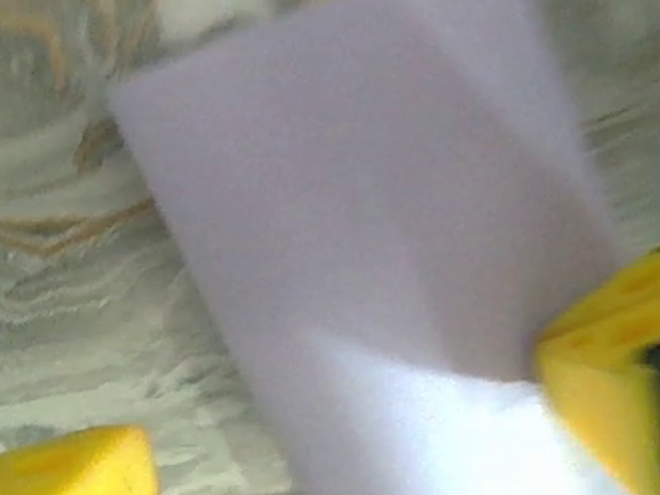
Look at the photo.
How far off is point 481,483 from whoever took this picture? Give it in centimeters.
17.8
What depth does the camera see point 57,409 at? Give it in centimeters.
15.1
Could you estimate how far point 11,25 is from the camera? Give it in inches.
5.4
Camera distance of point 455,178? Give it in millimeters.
165
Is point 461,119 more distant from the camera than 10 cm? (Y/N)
Y
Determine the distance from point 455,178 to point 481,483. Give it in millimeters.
69
